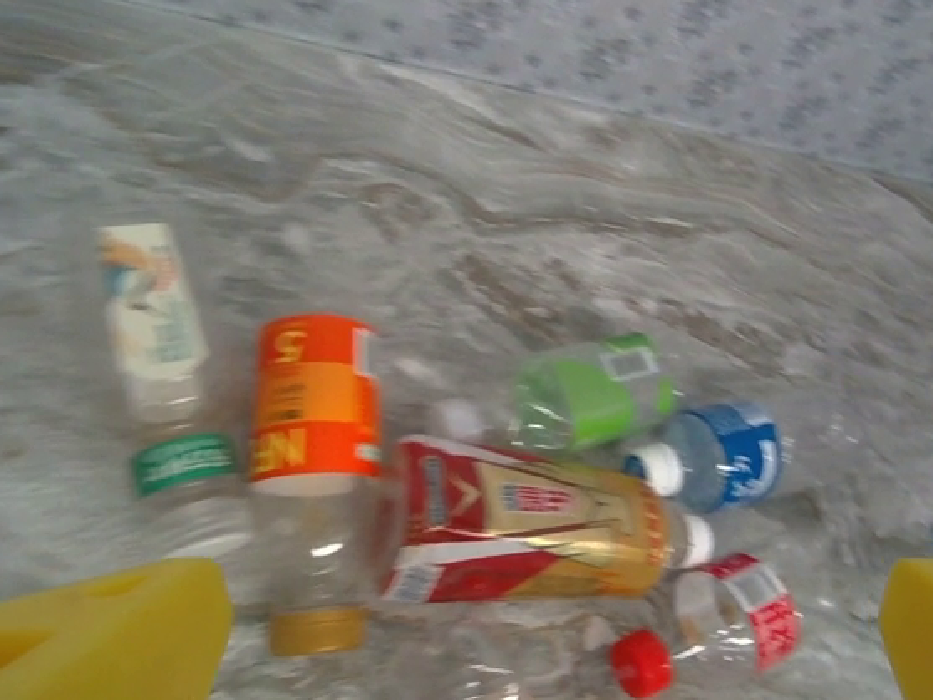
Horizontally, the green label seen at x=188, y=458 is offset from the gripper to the left.
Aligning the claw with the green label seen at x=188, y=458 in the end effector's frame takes 15.3 cm to the left and 8.8 cm down.
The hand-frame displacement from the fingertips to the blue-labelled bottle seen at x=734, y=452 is 10.5 cm to the right, 14.5 cm down and 24.8 cm forward.
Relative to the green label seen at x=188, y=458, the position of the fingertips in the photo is lower.
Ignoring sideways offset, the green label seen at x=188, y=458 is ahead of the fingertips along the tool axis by 15.7 cm.
